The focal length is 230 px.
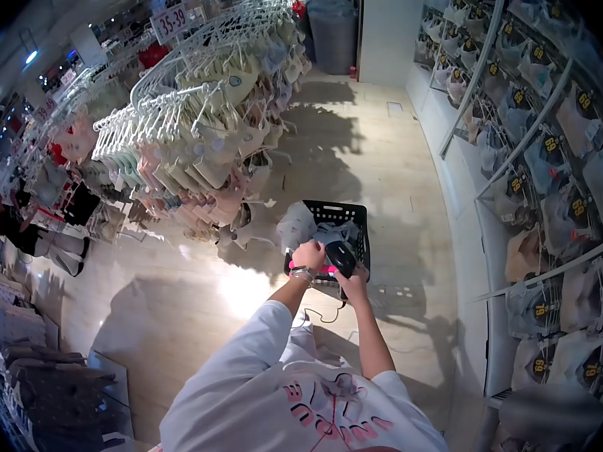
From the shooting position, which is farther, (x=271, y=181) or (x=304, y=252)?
(x=271, y=181)

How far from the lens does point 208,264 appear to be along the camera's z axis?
5.218ft

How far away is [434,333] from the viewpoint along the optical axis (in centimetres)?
126.1

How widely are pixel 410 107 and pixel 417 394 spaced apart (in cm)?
263.5

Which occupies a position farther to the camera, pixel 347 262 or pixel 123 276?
pixel 123 276

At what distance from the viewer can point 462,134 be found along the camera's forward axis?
1.39m

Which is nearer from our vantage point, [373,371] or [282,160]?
[373,371]

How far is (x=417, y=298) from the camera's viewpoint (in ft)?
4.49

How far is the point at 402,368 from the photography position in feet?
4.06

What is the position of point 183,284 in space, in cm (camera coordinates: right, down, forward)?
(-88.5, 43.7, 154.3)

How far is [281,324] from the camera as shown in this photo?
1.297ft

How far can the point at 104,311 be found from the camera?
142.2 cm

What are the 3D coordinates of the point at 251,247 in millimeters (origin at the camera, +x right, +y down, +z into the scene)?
(-349, 149, 1610)

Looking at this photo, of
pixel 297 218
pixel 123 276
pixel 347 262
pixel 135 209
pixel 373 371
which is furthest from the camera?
pixel 135 209

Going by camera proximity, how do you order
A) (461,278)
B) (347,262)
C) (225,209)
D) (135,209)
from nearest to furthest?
(347,262) < (225,209) < (461,278) < (135,209)

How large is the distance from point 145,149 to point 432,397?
2.06 m

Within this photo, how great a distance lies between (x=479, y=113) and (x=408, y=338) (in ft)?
5.31

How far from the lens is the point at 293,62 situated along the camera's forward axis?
4.478 feet

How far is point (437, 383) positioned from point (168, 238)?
227.7 centimetres

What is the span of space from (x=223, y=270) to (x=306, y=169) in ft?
3.36

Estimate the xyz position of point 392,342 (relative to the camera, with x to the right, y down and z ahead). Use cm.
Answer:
(62.3, 78.7, 134.2)

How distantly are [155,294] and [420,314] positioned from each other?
196.7 cm

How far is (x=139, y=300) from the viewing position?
1502 mm
